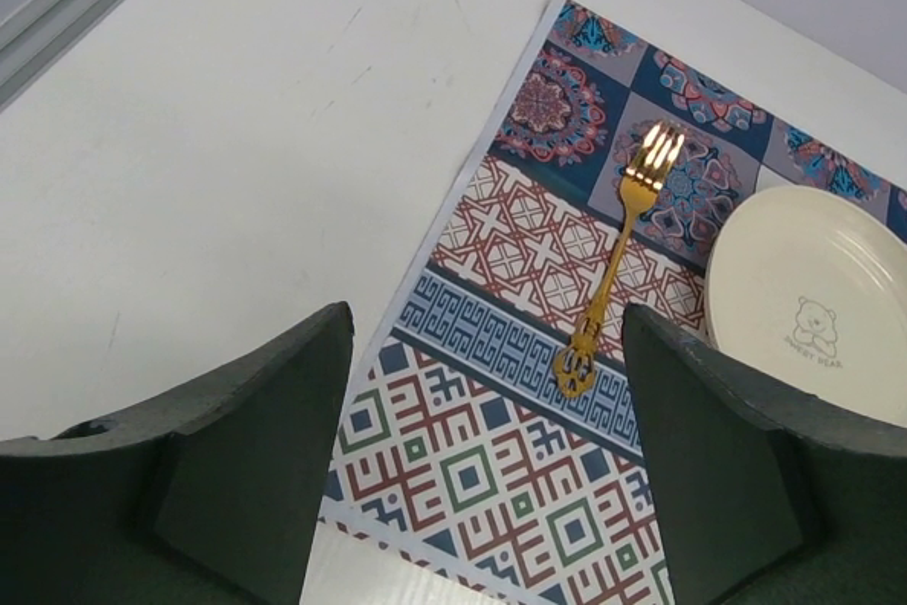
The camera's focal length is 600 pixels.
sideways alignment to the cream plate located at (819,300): Right by 228mm.
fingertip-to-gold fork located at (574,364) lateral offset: Right by 49mm.
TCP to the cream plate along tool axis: 152mm.
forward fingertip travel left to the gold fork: 85mm.
